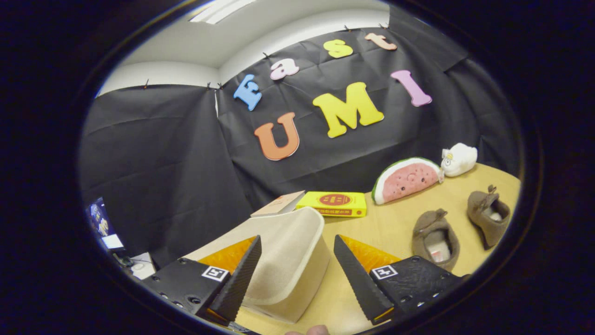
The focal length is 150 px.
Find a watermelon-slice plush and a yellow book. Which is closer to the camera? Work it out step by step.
Watermelon-slice plush: pixel (414, 173), depth ≈ 45.0 cm
Yellow book: pixel (335, 204), depth ≈ 53.0 cm
Compare the depths: 45.0 < 53.0
Closer to the camera: watermelon-slice plush
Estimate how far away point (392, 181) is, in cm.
48.9
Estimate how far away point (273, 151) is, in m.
1.01
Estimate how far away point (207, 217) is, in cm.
84.7
